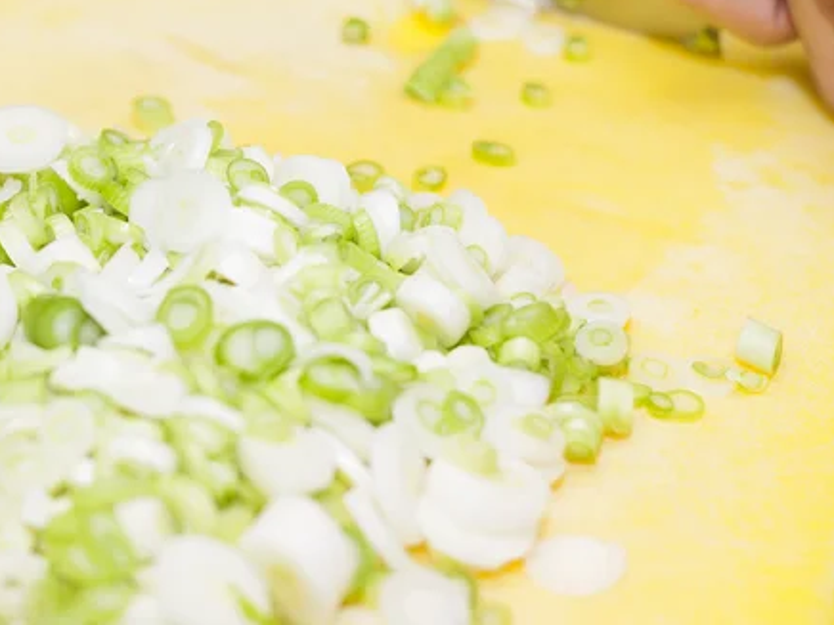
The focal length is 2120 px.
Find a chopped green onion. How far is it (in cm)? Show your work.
Pixel: (257, 348)
Edge pixels: (217, 348), (295, 348)
Apparent size = 295 - 217 = 78 px
True size: about 1.2 cm
Distance from the camera = focal length * true size / apparent size = 2120 * 1.2 / 78 = 32.6 cm
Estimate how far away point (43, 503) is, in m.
0.31
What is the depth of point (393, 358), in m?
0.34
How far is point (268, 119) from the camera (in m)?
0.42
